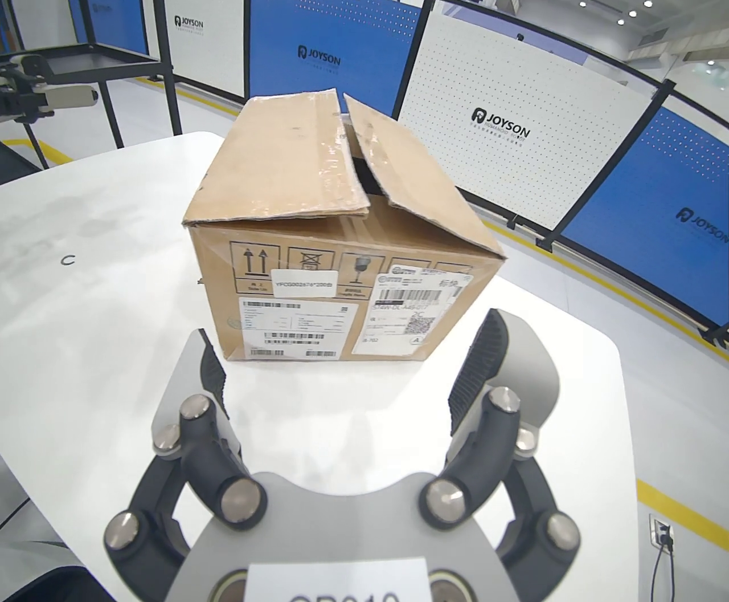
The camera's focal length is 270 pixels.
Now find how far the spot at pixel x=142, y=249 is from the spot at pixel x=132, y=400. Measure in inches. 8.7
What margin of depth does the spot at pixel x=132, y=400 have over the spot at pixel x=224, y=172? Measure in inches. 1.3
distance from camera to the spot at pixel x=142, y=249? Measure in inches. 14.5
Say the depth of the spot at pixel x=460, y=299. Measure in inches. 10.2
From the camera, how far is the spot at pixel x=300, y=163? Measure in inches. 8.9
